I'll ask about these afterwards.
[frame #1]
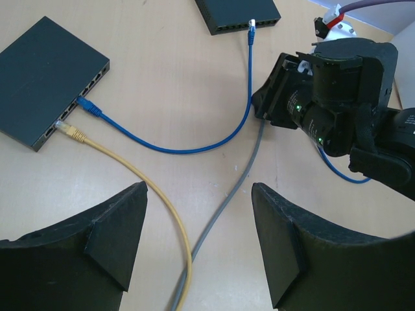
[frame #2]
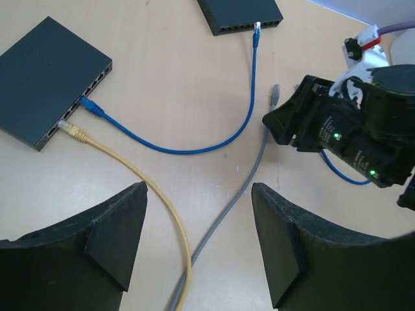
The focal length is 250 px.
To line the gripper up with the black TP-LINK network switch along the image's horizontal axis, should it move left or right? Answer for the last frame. Left.
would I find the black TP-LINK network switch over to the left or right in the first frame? Left.
